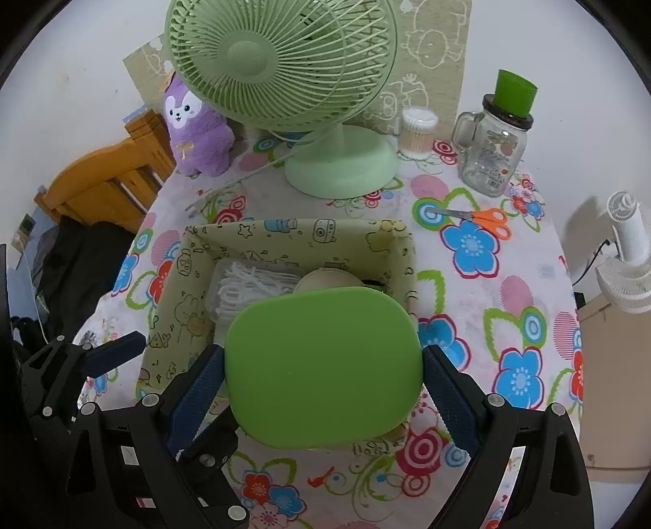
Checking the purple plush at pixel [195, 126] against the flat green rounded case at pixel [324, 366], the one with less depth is the flat green rounded case.
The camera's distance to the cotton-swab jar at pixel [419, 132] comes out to 12 in.
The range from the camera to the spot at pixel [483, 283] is 10 in.
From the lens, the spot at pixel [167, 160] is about 17 in away.
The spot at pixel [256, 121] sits 8 in from the camera.
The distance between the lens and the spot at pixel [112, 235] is 26 in.
